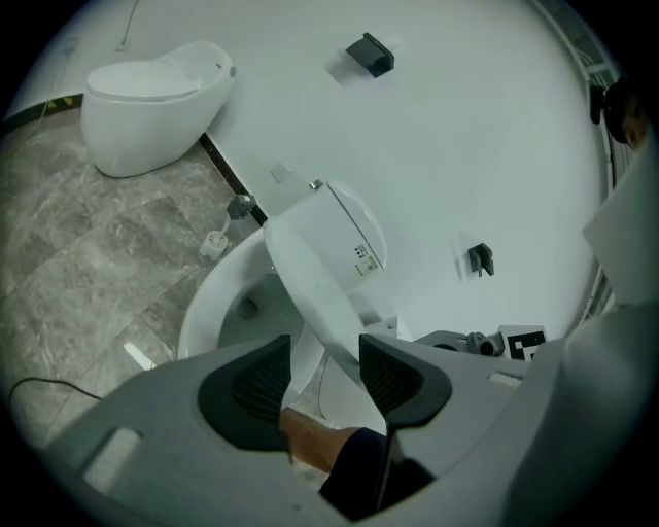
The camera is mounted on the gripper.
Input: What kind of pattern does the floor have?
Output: Grey marble-like veining
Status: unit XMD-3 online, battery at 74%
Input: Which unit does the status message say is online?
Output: XMD-3
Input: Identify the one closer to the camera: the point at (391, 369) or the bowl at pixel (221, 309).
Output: The point at (391, 369) and the bowl at pixel (221, 309) differ in depth, and the closer of them is the point at (391, 369).
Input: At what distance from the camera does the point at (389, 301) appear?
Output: The z-distance from the camera to the point at (389, 301) is 1041 mm.
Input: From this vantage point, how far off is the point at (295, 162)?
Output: The range from the camera to the point at (295, 162) is 735 mm.
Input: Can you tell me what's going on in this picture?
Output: A gripper with dark fingertips is held over a white toilet with its lid raised, while a second toilet stands by the pale wall and part of someone's arm shows below.
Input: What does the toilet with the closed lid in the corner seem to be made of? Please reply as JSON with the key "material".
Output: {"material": "ceramic"}
